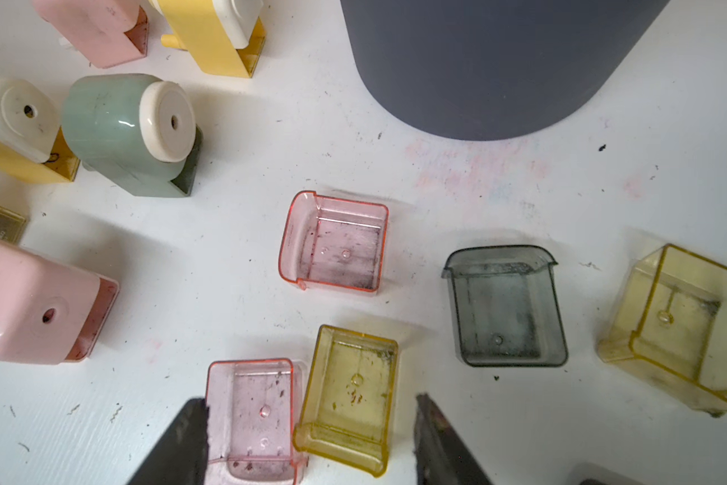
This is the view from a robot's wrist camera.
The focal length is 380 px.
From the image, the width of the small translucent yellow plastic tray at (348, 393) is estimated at 0.049 m.
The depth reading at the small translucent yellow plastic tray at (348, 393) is 0.221 m.
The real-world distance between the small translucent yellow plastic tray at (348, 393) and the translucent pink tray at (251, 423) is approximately 0.063 m.
